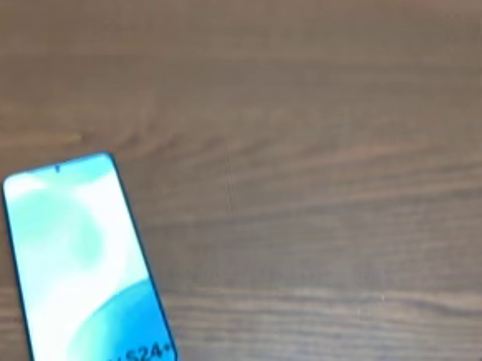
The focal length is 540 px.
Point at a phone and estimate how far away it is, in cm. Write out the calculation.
Position in the image: (98, 328)
Opposite edges: (21, 299), (145, 258)
Span in pixels = √((145 − 21)² + (299 − 258)²) = 131 px
Actual span ≈ 7.3 cm
Depth = focal length × actual span ÷ span in pixels = 540 × 7.3 ÷ 131 = 30.1 cm
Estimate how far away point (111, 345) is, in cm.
28.9
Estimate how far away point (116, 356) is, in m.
0.286
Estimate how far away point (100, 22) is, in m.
0.458
